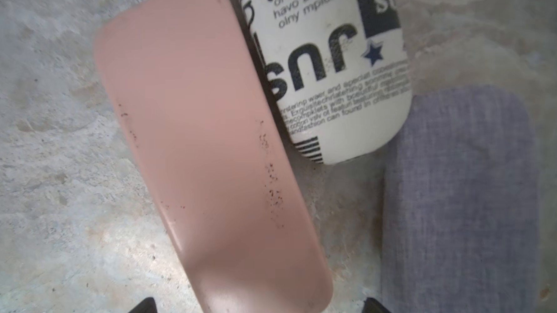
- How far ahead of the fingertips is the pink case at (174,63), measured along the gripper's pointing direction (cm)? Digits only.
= 4.9
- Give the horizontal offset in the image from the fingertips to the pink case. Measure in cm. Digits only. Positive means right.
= -3.9
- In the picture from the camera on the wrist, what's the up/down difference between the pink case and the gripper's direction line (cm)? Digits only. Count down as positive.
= -9.2
